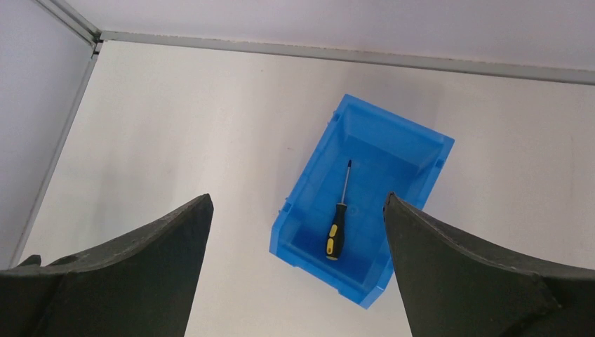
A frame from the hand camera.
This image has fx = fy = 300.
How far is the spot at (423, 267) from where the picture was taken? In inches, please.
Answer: 4
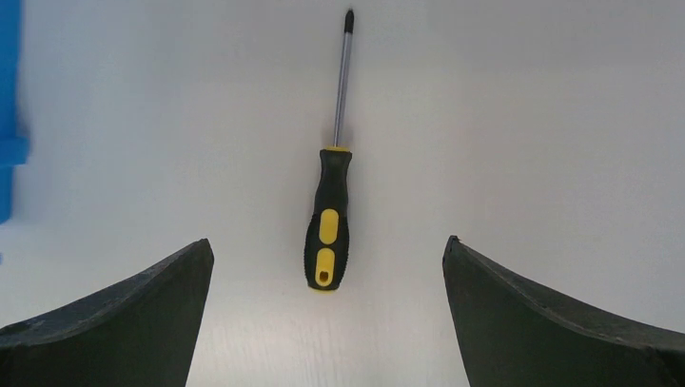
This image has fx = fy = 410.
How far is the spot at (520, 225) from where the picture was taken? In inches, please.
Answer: 10
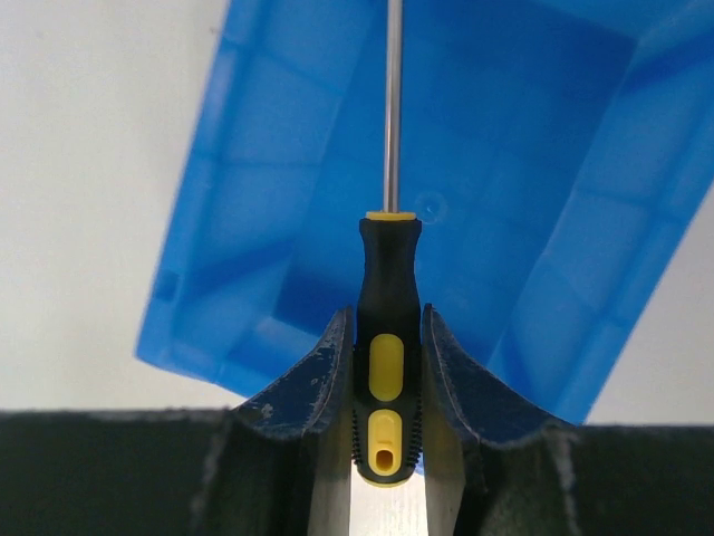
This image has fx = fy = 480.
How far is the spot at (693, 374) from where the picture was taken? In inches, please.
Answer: 9
